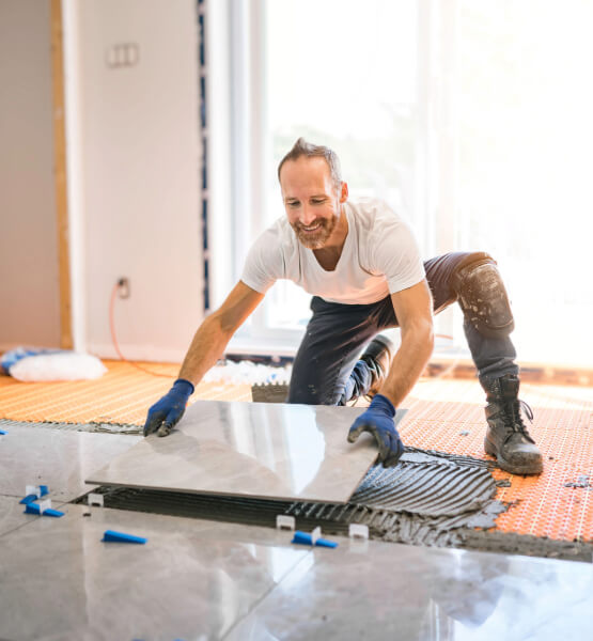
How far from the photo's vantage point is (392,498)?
1754 mm

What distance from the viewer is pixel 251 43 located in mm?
3994

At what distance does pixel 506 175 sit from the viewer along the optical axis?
11.6 ft

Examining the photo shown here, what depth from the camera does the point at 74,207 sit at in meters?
4.17

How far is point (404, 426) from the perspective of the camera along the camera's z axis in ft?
8.49

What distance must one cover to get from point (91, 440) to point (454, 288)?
1249 mm

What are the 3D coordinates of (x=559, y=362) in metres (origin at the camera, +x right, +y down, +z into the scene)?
(1.27, 0.20, 3.53)

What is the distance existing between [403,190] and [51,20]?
7.13 feet

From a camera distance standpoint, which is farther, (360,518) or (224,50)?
(224,50)

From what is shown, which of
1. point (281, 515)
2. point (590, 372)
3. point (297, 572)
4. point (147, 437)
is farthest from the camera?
point (590, 372)

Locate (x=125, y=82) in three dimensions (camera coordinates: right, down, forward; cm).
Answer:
(-96, -133, 410)

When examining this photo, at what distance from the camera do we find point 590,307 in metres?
3.50

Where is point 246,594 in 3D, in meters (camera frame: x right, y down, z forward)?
(-0.09, 0.48, 1.27)

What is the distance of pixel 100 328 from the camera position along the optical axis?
4.29 metres

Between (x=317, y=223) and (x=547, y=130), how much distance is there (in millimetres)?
1934

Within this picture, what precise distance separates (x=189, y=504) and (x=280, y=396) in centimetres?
103

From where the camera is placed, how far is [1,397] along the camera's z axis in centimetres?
319

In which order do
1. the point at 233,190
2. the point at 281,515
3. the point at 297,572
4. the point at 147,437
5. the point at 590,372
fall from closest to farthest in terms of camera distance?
1. the point at 297,572
2. the point at 281,515
3. the point at 147,437
4. the point at 590,372
5. the point at 233,190

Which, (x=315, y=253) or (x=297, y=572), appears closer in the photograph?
(x=297, y=572)

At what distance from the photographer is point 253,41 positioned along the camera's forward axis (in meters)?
3.99

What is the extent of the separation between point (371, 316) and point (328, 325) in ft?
0.50

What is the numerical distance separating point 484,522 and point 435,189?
95.2 inches

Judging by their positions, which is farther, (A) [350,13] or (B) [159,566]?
(A) [350,13]
